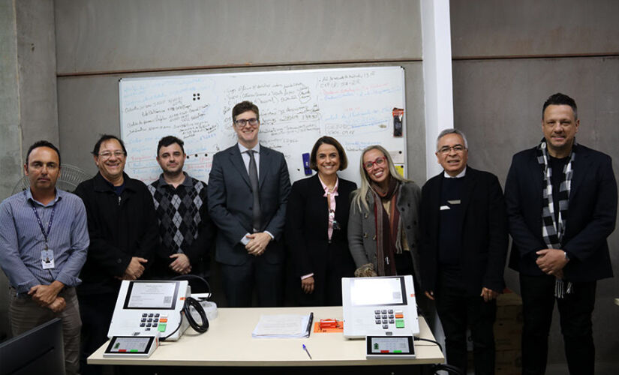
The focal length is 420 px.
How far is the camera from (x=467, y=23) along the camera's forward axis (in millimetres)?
3424

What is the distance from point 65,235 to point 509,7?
12.1 ft

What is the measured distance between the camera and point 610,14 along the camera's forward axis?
3410mm

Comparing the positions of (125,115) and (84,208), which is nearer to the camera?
(84,208)

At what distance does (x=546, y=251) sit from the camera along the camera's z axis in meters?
2.39

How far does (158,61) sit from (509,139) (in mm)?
2973

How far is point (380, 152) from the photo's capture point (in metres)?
2.84

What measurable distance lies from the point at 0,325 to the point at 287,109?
2751 mm

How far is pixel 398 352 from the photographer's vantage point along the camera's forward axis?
5.54 ft

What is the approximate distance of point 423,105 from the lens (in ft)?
11.2

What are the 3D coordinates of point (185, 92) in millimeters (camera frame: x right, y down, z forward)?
(-1019, -781, 3451)

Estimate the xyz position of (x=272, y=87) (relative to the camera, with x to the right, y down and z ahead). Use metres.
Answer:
(-0.30, -0.82, 3.43)

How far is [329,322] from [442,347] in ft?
4.59

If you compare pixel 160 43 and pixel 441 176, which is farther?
pixel 160 43

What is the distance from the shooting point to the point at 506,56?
3.42 meters

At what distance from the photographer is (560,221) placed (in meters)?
2.44

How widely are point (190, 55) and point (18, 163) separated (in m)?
1.53

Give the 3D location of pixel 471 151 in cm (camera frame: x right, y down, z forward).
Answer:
(134, -29, 346)

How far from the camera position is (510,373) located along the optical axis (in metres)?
2.89

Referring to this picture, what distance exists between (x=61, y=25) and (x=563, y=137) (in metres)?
3.87

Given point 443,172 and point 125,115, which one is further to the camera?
point 125,115
